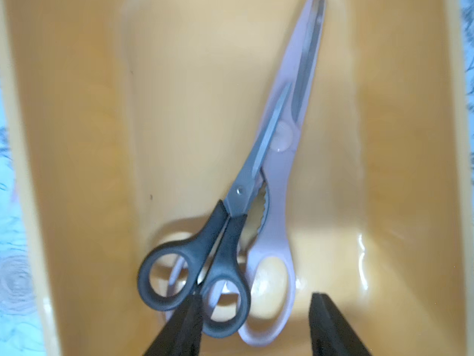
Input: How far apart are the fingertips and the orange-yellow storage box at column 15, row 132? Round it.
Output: 4 inches
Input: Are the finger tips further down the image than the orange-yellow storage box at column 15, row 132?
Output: yes
